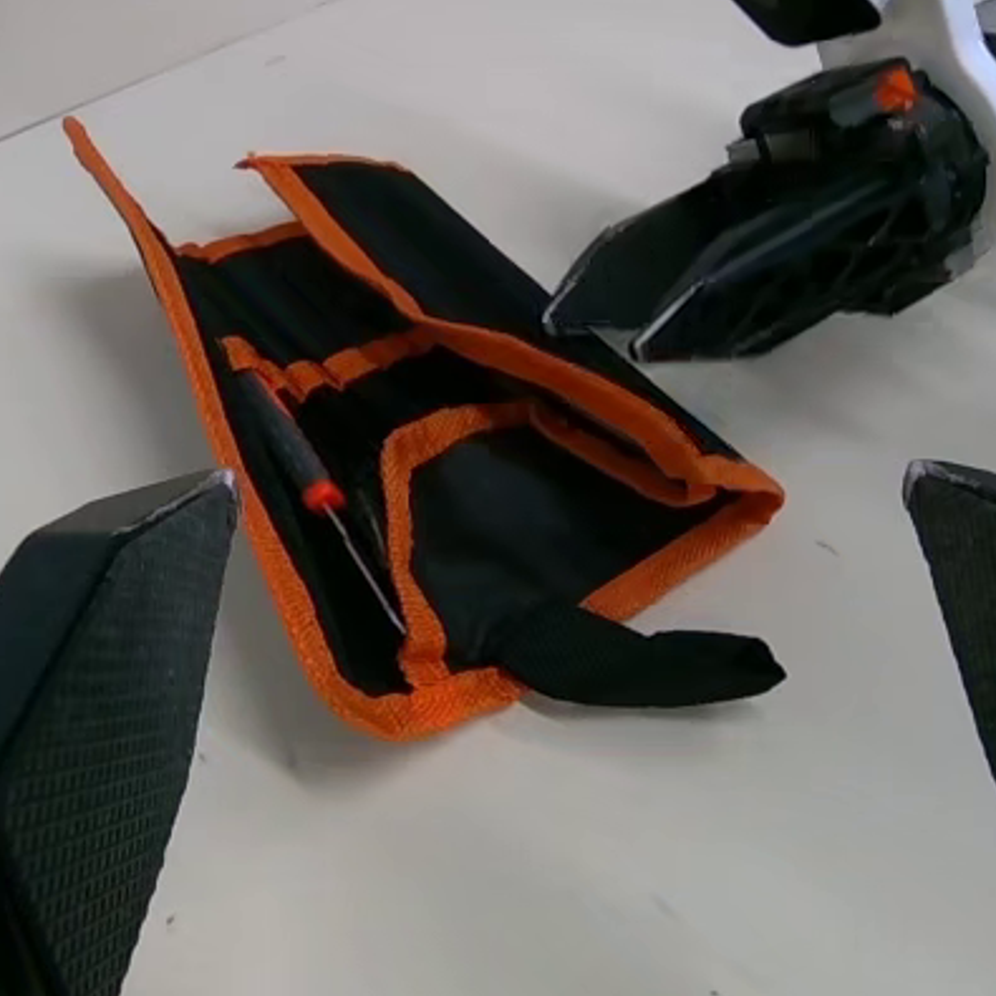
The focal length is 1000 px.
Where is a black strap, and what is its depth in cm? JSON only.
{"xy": [581, 656], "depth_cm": 20.7}
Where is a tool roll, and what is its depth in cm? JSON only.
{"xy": [530, 492], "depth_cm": 23.9}
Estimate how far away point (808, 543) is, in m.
0.253
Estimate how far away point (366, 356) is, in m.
0.257
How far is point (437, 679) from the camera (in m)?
0.198
